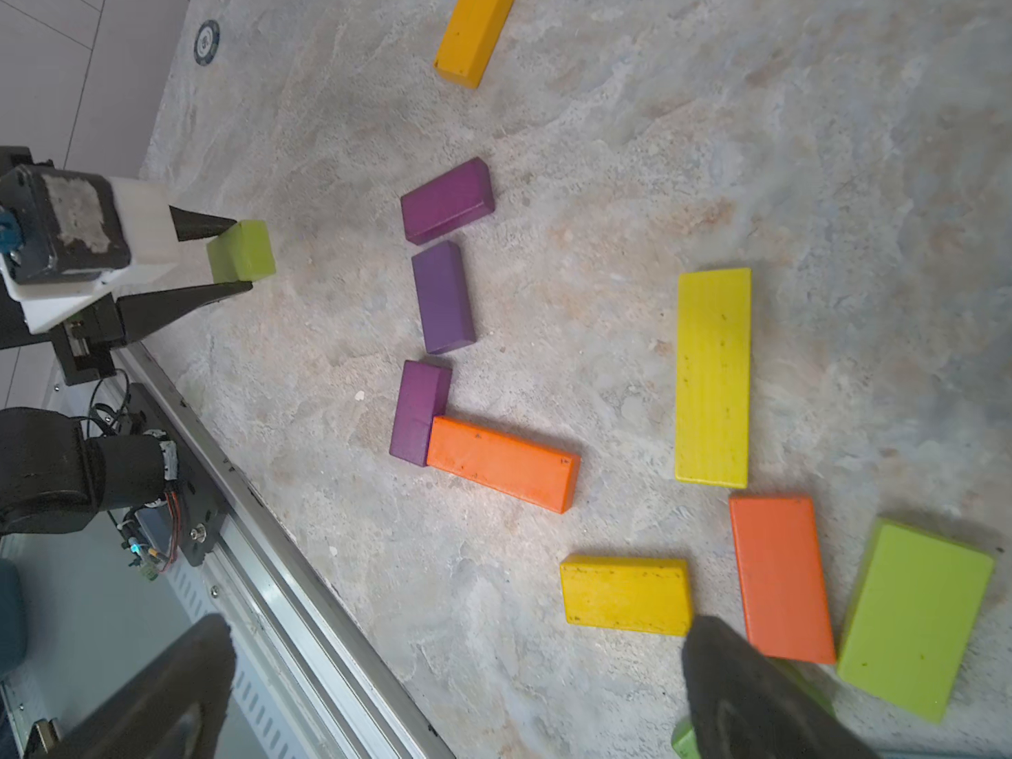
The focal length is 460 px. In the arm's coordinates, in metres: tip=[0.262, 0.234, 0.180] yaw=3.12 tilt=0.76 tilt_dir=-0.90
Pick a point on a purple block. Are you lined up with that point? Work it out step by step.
Purple block: pixel (452, 201)
Spot straight below the gripper: (632, 507)
Offset right in the image ≈ -0.099 m
Offset up in the image ≈ 0.168 m
Image right, in the arm's axes = (cos(yaw), sin(yaw)) = (cos(3.12), sin(3.12)) = (-1.000, 0.022)
Image up, in the arm's axes = (-sin(yaw), cos(yaw)) = (-0.022, -1.000)
Move = offset right × image right + offset up × image up = -0.099 × (-1.000, 0.022) + 0.168 × (-0.022, -1.000) = (0.095, -0.170) m
New position = tip + move = (0.262, 0.234) + (0.095, -0.170) = (0.357, 0.064) m
Length of the move = √(0.095² + (-0.170)²) = 0.195 m
Lined up (within 0.02 m)? 0.195 ≥ 0.02, so no
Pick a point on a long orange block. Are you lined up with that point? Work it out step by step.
Long orange block: pixel (525, 471)
Spot straight below the gripper: (632, 507)
Offset right in the image ≈ -0.052 m
Offset up in the image ≈ 0.016 m
Image right, in the arm's axes = (cos(yaw), sin(yaw)) = (cos(3.12), sin(3.12)) = (-1.000, 0.022)
Image up, in the arm's axes = (-sin(yaw), cos(yaw)) = (-0.022, -1.000)
Move = offset right × image right + offset up × image up = -0.052 × (-1.000, 0.022) + 0.016 × (-0.022, -1.000) = (0.052, -0.017) m
New position = tip + move = (0.262, 0.234) + (0.052, -0.017) = (0.314, 0.217) m
Length of the move = √(0.052² + (-0.017)²) = 0.055 m
Lined up (within 0.02 m)? 0.055 ≥ 0.02, so no
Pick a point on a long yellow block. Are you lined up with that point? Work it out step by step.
Long yellow block: pixel (622, 594)
Spot straight below the gripper: (632, 507)
Offset right in the image ≈ -0.003 m
Offset up in the image ≈ -0.037 m
Image right, in the arm's axes = (cos(yaw), sin(yaw)) = (cos(3.12), sin(3.12)) = (-1.000, 0.022)
Image up, in the arm's axes = (-sin(yaw), cos(yaw)) = (-0.022, -1.000)
Move = offset right × image right + offset up × image up = -0.003 × (-1.000, 0.022) + (-0.037) × (-0.022, -1.000) = (0.004, 0.037) m
New position = tip + move = (0.262, 0.234) + (0.004, 0.037) = (0.266, 0.271) m
Length of the move = √(0.004² + 0.037²) = 0.037 m
Lined up (within 0.02 m)? 0.037 ≥ 0.02, so no
